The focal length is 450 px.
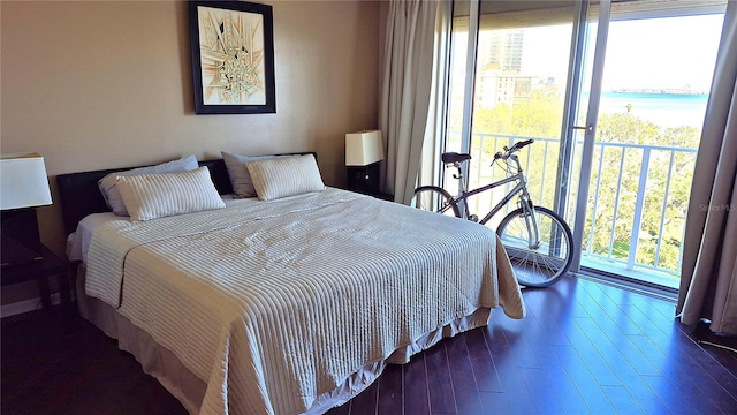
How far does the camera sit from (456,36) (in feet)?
12.8

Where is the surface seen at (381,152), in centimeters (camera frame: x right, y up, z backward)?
(12, 51, -419)

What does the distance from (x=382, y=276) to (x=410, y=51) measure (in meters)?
2.55

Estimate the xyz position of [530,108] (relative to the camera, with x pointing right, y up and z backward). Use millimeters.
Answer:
(1292, 786, -3602)

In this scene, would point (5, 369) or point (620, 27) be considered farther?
point (620, 27)

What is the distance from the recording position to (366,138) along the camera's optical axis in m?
3.90

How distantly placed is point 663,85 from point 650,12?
522 mm

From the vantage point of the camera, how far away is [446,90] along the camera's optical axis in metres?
4.04

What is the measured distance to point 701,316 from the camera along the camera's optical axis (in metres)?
2.78

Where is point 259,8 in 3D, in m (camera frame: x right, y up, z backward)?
(-0.81, 1.48, -3.36)

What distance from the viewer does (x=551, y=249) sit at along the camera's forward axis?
3.54 meters

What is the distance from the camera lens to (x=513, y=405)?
6.63 feet

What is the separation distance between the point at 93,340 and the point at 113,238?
25.2 inches

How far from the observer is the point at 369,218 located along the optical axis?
2748 millimetres

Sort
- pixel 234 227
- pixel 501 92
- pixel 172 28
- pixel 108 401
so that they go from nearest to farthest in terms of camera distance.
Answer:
pixel 108 401
pixel 234 227
pixel 172 28
pixel 501 92

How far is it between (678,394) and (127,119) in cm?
345

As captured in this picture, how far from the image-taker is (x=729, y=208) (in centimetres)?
259

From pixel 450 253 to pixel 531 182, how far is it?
72.1 inches

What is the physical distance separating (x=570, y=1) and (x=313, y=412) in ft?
10.4

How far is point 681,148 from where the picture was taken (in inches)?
129

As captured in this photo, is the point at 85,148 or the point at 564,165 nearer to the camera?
the point at 85,148

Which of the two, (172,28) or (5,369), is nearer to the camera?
(5,369)

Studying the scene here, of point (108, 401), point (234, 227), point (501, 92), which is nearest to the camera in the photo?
point (108, 401)
